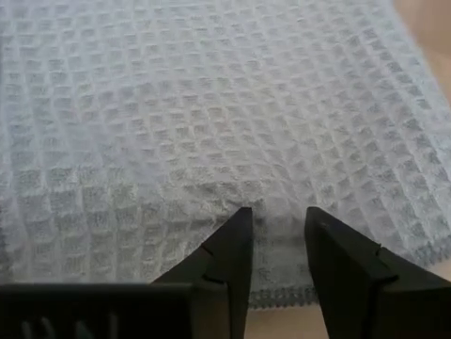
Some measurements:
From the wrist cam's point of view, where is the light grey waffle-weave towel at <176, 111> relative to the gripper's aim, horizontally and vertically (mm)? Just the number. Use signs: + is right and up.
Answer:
(-38, +37)
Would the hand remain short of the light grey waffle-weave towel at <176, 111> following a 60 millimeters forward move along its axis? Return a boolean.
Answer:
False
